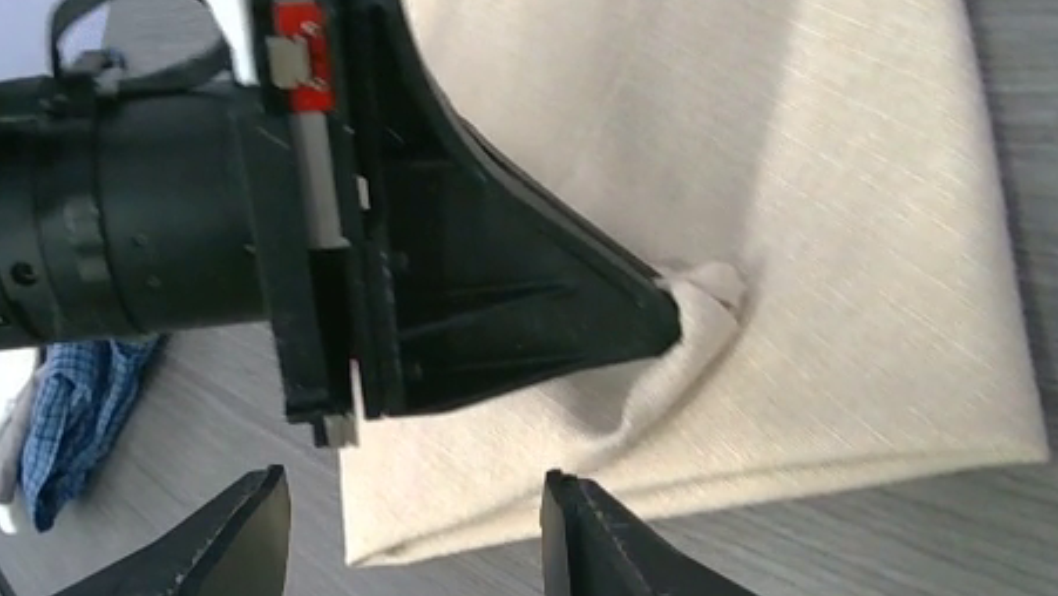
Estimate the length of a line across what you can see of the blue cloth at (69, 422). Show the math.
True size ≈ 5.5 cm
Endpoints: (34, 407), (116, 442)
Apparent size = sqrt((116 - 34)^2 + (442 - 407)^2) = 89 px
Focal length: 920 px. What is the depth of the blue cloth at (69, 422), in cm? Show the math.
Distance = focal length * true size / apparent size = 920 * 5.5 / 89 = 56.9 cm
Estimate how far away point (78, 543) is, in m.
0.613
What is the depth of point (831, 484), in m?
0.228
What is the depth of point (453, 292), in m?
0.223
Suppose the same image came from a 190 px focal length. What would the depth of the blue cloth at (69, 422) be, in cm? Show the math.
Distance = focal length * true size / apparent size = 190 * 5.5 / 89 = 11.7 cm
